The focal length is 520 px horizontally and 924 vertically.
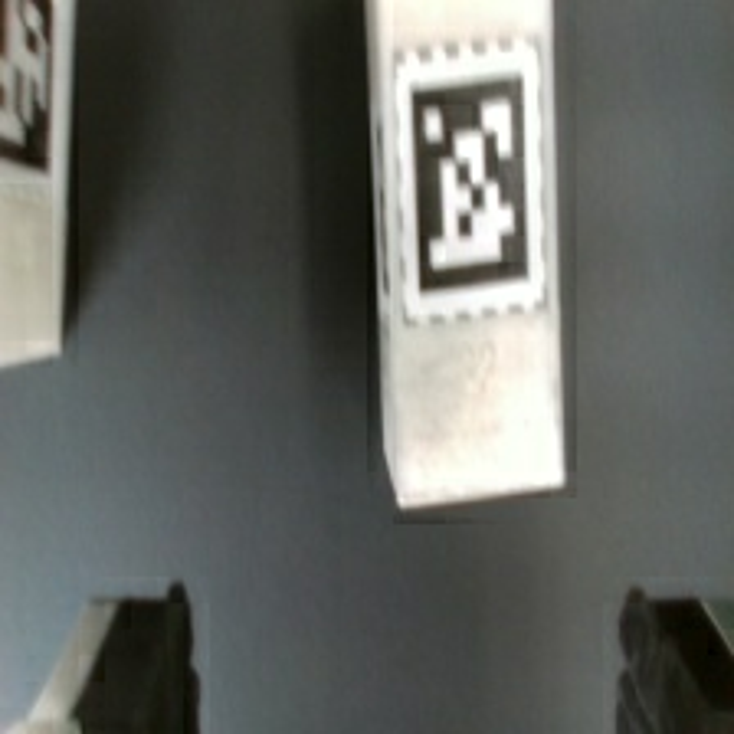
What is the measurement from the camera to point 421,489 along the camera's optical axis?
91 mm

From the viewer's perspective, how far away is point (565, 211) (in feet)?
0.397

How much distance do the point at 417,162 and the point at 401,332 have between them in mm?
17

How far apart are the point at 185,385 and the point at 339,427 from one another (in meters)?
0.035

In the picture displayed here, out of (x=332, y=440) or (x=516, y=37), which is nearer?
(x=516, y=37)

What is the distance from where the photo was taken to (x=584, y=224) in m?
0.121

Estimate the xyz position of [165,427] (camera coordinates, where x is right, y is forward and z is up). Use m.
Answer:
(-0.047, 0.117, -0.008)

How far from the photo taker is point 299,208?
117mm

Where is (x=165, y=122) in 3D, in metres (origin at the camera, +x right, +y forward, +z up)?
(-0.046, 0.115, 0.030)

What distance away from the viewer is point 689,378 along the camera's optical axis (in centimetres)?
12.5

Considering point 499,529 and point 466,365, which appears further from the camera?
point 499,529

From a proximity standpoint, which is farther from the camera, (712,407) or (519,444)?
(712,407)

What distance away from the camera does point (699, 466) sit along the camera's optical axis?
12.5cm

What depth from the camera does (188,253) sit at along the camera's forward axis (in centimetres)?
11.6

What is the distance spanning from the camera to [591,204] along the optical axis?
0.121 metres

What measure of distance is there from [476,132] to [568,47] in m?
0.044

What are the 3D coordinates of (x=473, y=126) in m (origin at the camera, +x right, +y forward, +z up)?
(0.017, 0.089, 0.023)

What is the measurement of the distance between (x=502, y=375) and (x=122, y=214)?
0.276 ft

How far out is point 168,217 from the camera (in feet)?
0.379

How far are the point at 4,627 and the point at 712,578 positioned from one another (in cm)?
16.6
